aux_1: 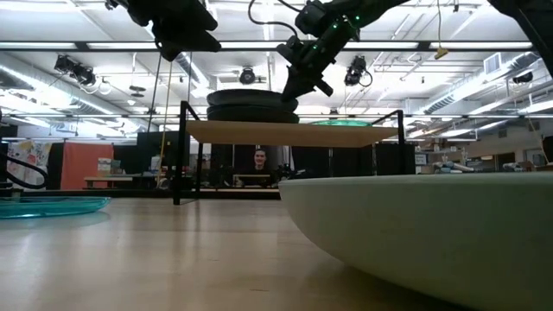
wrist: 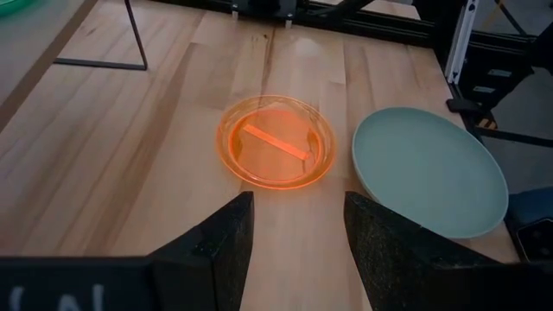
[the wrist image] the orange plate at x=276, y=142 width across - 17 cm
